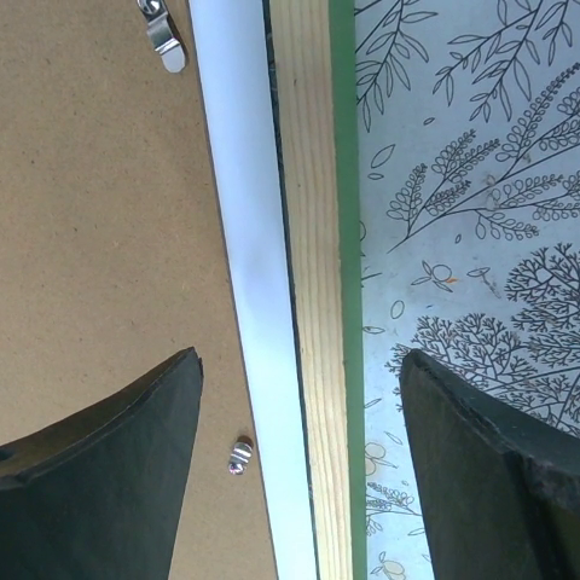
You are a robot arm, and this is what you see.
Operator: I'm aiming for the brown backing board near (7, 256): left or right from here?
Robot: Left.
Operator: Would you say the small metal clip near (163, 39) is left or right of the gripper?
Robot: Left.
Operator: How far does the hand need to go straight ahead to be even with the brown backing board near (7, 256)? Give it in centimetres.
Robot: 6.4 centimetres.
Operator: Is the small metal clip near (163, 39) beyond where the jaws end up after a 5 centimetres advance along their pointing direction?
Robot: Yes.
